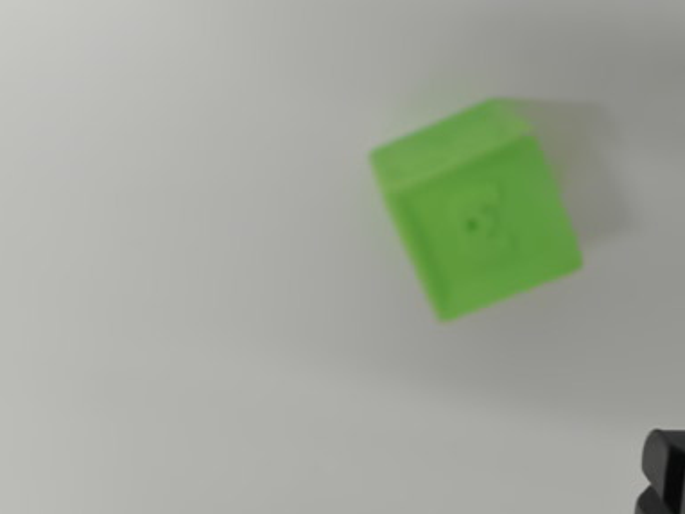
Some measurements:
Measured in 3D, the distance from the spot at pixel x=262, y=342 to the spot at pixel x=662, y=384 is 168 millimetres.
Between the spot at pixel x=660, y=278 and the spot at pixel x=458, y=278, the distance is 106 millimetres.
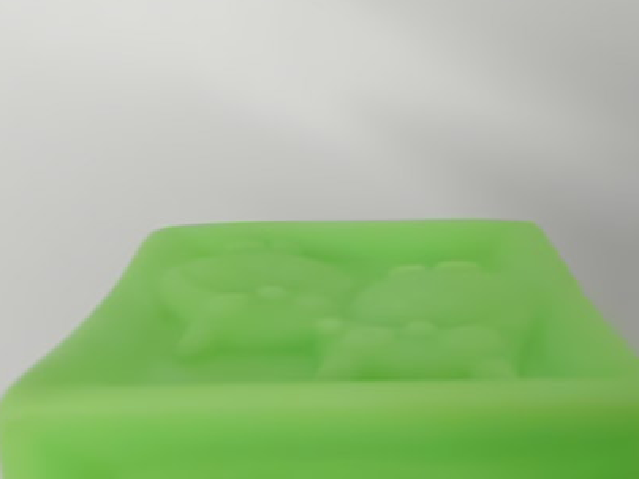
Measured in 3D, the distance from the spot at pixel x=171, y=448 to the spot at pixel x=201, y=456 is 3 millimetres.
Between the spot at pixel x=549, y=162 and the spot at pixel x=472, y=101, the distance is 30 millimetres.
